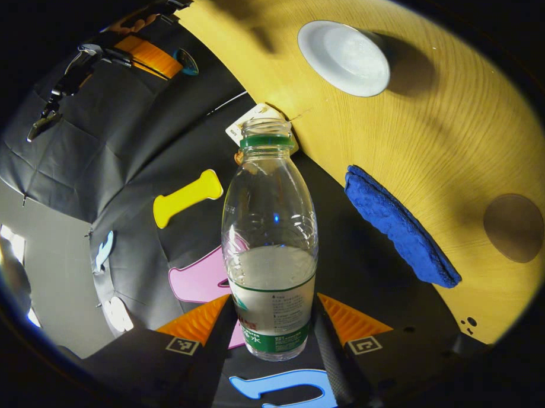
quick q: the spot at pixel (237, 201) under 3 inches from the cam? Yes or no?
no
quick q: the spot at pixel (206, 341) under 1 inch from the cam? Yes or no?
no
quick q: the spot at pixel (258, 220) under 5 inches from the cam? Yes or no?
yes
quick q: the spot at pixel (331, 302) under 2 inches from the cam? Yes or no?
no
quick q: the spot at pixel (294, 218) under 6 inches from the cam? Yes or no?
yes
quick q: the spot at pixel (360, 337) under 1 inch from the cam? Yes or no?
no
